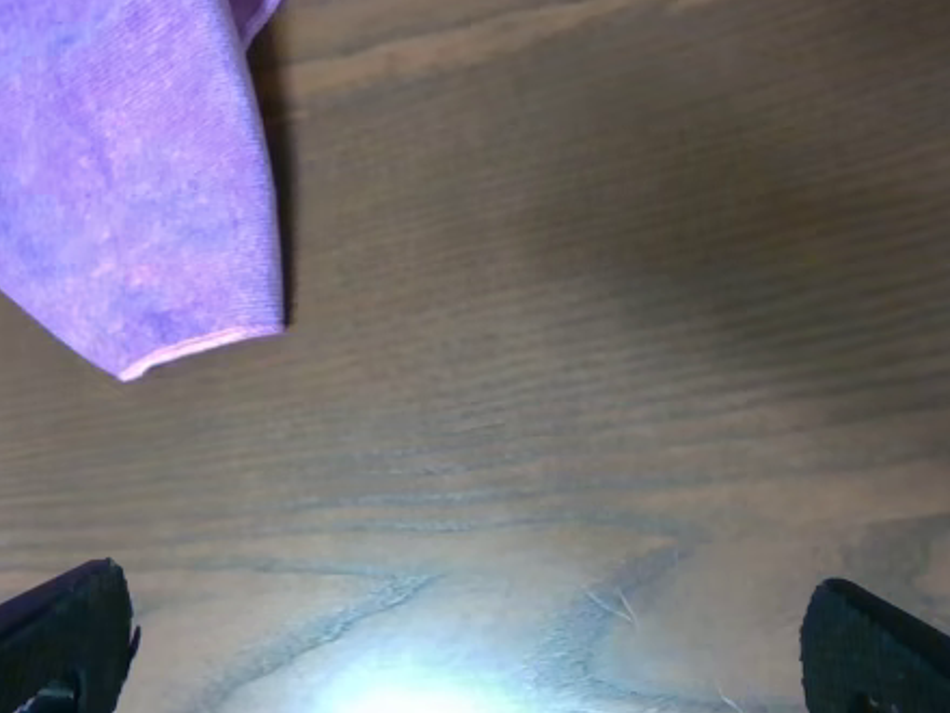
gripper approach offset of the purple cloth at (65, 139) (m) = 0.229
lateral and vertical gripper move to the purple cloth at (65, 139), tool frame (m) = 0.166 left / 0.040 up
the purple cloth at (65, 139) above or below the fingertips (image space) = above
